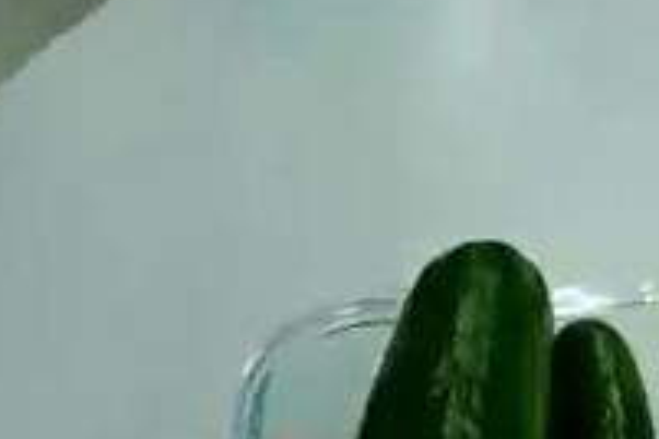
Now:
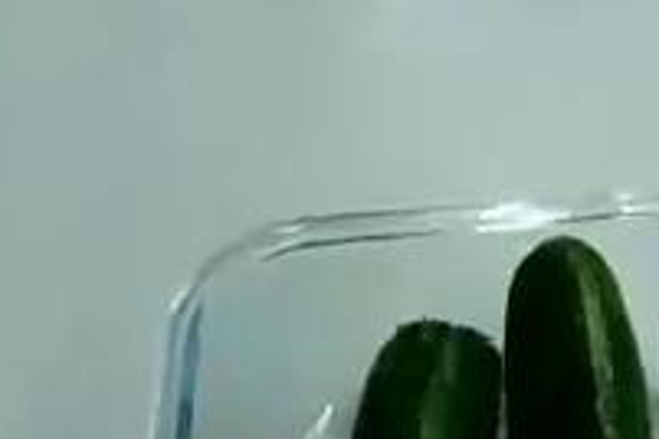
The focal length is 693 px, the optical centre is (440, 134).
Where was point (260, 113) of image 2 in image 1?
[323, 199]
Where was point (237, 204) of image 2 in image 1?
[300, 283]
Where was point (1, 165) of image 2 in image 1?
[76, 234]
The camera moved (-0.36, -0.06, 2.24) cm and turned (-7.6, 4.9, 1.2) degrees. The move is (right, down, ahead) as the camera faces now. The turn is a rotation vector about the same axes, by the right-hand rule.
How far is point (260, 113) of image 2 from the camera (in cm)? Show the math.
Match in image 1: (323, 199)
Lens distortion: small
Without the rotation = (323, 199) rotated by (7.6, -4.9, -1.2) degrees = (262, 110)
Shift in y = 110 - 113 = -3 px, too small to triangulate
Estimated depth ~ 31.5 cm
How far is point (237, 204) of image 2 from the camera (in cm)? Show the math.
Match in image 1: (300, 283)
Lens distortion: too large to triangulate
Estimated depth ~ 26.0 cm
